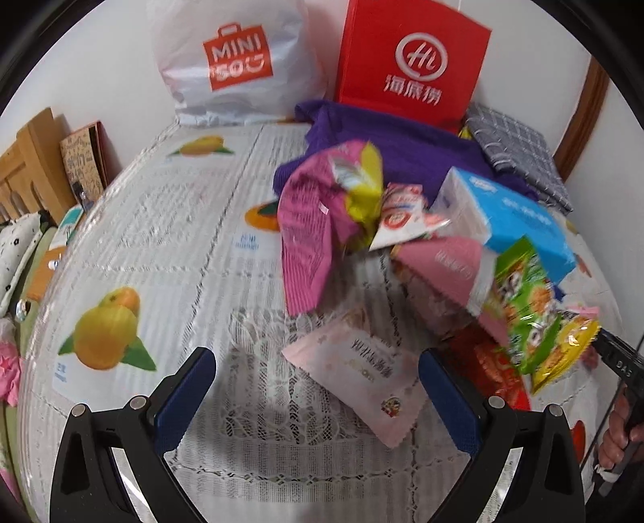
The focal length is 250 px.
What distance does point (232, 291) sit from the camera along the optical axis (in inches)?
5.88

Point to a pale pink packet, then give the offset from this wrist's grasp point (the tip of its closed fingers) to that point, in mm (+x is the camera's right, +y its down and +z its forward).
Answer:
(362, 374), offset (22, 11, -20)

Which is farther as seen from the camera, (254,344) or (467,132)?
(467,132)

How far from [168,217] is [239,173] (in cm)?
8.5

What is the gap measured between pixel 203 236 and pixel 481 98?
62.7cm

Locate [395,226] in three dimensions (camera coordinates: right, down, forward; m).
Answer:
(0.037, -0.025, 0.113)

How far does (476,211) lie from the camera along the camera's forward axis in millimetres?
153

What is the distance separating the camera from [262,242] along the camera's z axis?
17.5 cm

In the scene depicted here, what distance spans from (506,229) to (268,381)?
188 mm

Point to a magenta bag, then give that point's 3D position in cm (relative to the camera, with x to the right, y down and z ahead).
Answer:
(314, 225), at (-0.1, -2.7, 12.3)

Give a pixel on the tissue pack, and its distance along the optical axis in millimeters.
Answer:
(518, 221), 148 millimeters

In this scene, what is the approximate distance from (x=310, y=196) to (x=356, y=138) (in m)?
0.250

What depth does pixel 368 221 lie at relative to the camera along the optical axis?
12.3 centimetres

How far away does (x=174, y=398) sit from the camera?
6.8 centimetres

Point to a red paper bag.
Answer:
[414,68]

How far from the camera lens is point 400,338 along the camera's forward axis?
14.5cm

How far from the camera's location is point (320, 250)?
0.413 feet

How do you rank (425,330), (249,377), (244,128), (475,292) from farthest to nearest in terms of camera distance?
(244,128) > (425,330) > (249,377) > (475,292)

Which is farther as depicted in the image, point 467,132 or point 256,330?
point 467,132

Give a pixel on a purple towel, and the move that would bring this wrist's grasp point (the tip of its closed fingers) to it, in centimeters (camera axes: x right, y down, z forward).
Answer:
(403, 149), offset (12.5, -22.3, 17.8)

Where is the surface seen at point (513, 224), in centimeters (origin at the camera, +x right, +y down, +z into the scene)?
(15.2, -4.3, 14.4)

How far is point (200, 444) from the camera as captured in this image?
9.5 centimetres

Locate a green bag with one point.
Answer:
(523, 298)
